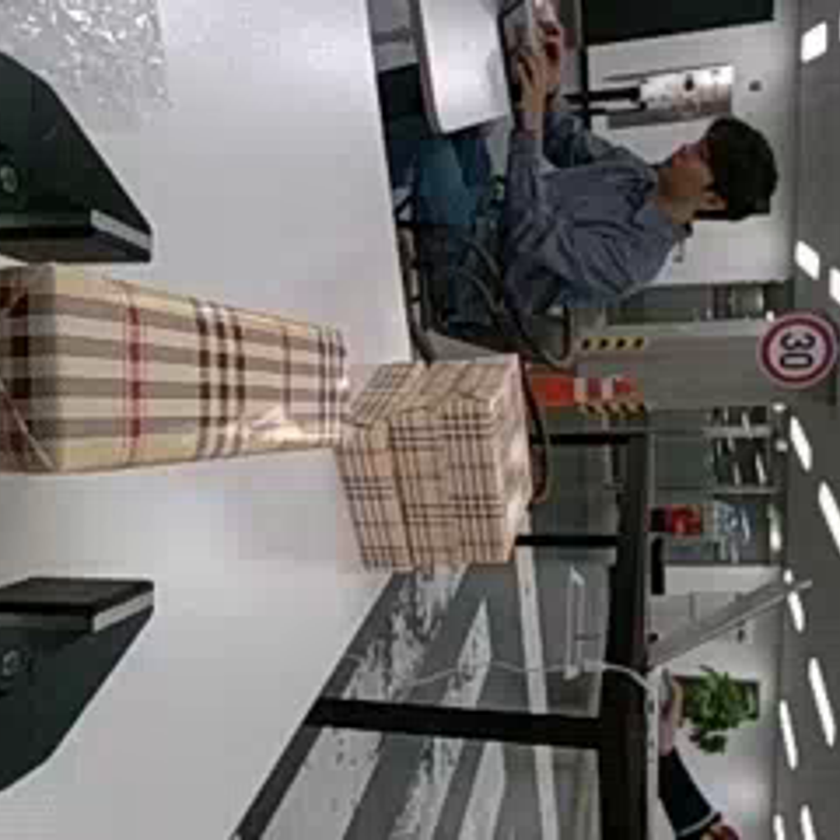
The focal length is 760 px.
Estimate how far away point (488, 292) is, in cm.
175.3
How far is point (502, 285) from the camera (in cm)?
175.5
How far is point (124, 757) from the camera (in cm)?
26.8
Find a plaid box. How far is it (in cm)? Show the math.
Location: (47, 369)
Opposite edges: (92, 274), (92, 470)
Size in the image = 470 − 274 = 196 px
True size ≈ 3.0 cm
Distance = focal length × true size / size in the image = 760 × 3.0 / 196 = 11.6 cm
